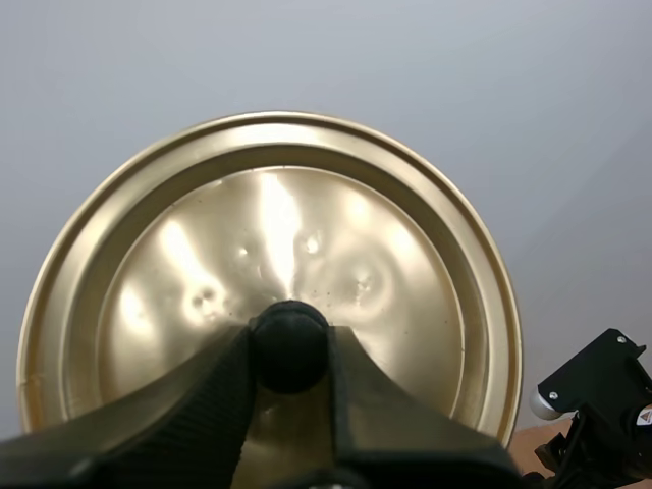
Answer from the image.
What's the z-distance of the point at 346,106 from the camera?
0.420 m.
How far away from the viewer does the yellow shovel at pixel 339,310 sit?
I can't tell, because I don't see any yellow shovel.
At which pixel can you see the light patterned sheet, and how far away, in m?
I can't answer that: there isn't a light patterned sheet in the photo.
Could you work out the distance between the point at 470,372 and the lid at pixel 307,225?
0.082 m.
